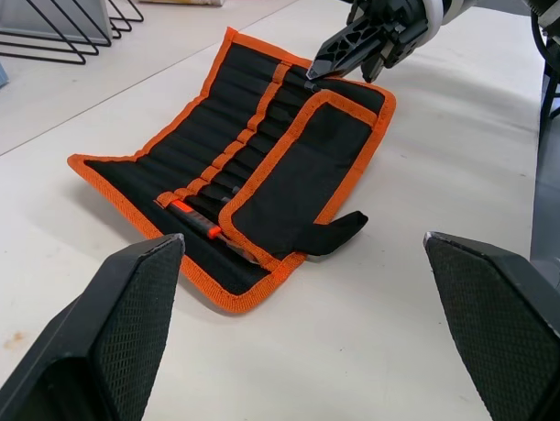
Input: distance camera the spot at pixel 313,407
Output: Roughly 16.0 centimeters
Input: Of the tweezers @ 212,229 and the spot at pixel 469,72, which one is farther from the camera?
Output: The spot at pixel 469,72
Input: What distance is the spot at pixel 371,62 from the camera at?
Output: Roughly 32.0 centimeters
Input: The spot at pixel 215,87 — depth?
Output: Roughly 31.2 centimeters
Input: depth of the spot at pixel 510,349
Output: Roughly 6.8 centimeters
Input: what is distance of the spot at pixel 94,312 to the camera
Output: Roughly 6.1 centimeters
